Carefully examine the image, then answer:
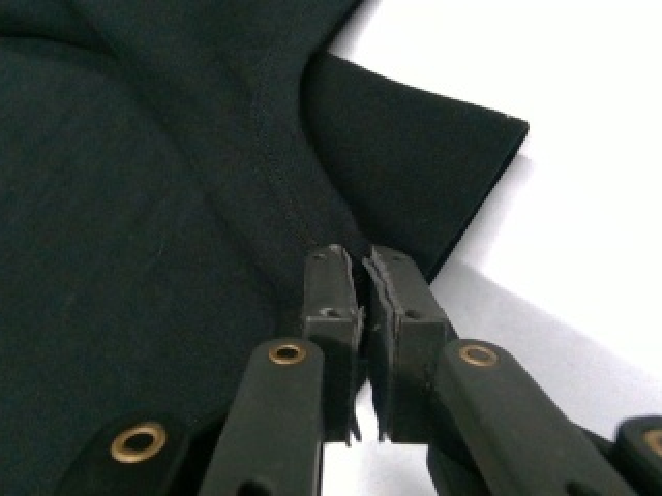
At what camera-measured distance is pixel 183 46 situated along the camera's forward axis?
0.180m

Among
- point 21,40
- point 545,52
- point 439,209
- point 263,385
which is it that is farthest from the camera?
point 21,40

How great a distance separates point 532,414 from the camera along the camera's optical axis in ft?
0.188

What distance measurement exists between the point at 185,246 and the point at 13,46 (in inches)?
7.91

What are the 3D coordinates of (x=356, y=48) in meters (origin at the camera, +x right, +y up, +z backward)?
(0.010, 0.079, -0.178)

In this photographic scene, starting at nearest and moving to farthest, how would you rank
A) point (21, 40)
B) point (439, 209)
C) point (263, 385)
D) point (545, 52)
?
point (263, 385)
point (439, 209)
point (545, 52)
point (21, 40)

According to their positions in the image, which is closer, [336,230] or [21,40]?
[336,230]

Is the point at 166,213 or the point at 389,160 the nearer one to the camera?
the point at 389,160

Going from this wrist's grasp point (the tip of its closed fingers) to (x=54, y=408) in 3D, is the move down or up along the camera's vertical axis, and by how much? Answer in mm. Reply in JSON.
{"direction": "down", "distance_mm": 52}

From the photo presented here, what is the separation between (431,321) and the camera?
0.245 ft

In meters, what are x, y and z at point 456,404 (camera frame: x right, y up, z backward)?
(0.017, -0.021, -0.062)

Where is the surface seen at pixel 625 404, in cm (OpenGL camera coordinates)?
(7.1, -3.8, -11.1)

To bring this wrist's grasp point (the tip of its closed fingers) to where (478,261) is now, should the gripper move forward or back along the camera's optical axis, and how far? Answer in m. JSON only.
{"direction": "forward", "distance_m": 0.022}

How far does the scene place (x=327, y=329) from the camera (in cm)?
7.7

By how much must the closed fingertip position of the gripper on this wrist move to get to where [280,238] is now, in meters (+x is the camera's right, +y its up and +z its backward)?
(-0.019, 0.009, -0.025)

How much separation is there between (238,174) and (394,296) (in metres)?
0.095

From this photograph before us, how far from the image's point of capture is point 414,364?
0.247 feet

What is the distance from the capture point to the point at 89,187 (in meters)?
0.190

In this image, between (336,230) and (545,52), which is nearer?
(336,230)

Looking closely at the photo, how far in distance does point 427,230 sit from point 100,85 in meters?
0.182

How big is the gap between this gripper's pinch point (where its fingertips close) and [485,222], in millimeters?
46

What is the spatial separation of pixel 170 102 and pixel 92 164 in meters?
0.049

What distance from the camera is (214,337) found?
13.9 cm

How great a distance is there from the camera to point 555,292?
0.125 meters

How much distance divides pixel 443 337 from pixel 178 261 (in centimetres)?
11.4

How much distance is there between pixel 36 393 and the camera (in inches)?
6.44

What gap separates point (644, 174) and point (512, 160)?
1.40 inches
